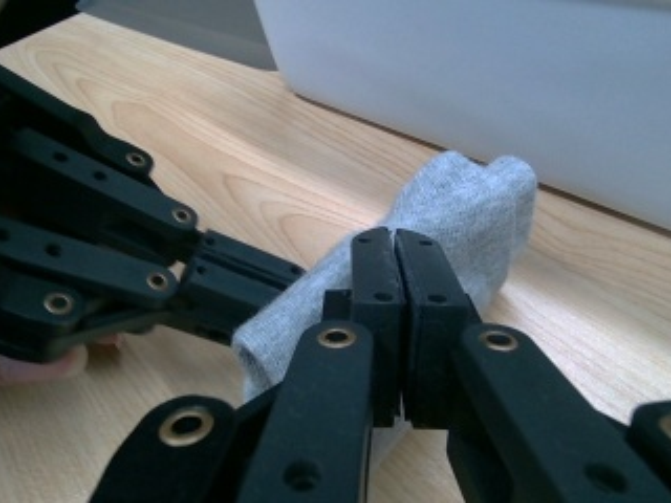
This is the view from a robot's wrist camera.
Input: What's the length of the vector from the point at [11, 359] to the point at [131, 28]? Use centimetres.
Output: 34.4 centimetres.
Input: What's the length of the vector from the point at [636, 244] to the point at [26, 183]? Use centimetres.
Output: 19.1 centimetres.
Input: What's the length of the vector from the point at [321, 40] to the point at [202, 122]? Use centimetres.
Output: 8.9 centimetres.
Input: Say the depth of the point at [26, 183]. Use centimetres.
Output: 12.5 centimetres.
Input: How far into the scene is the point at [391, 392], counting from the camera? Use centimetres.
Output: 7.7 centimetres.
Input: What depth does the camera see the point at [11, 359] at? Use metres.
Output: 0.111 metres.
